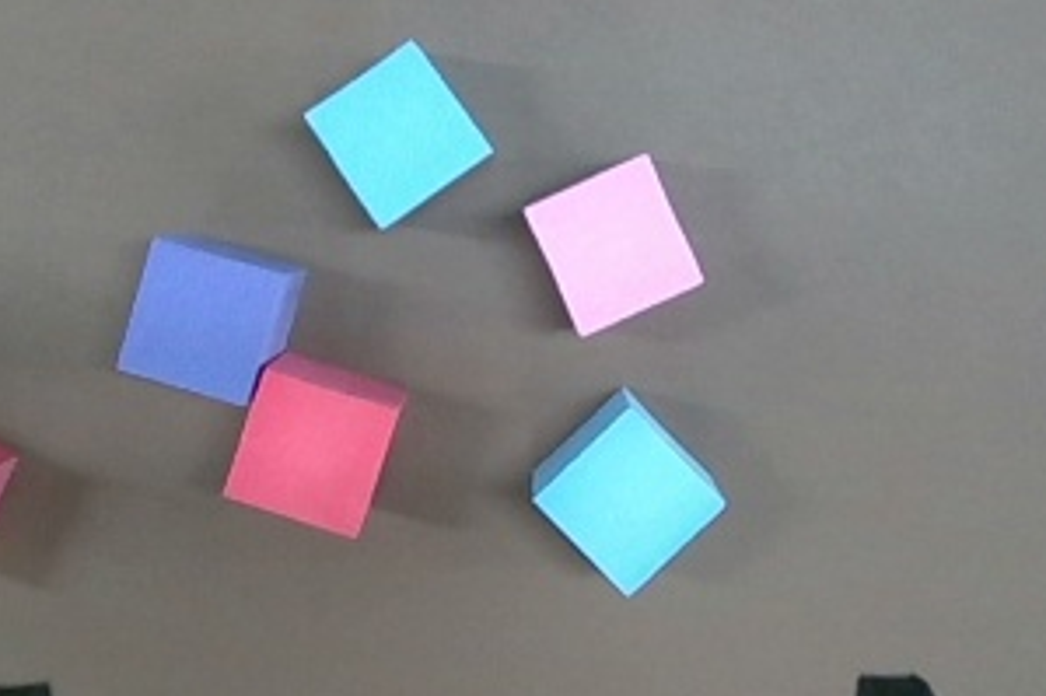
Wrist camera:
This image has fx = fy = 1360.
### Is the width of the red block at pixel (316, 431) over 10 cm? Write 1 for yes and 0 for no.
0

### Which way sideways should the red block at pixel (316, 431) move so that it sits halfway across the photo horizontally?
right

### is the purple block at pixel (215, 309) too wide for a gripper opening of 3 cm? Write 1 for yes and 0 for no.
1

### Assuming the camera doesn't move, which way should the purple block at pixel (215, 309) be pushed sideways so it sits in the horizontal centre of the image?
right

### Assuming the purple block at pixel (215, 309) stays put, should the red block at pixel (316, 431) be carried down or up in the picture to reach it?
up

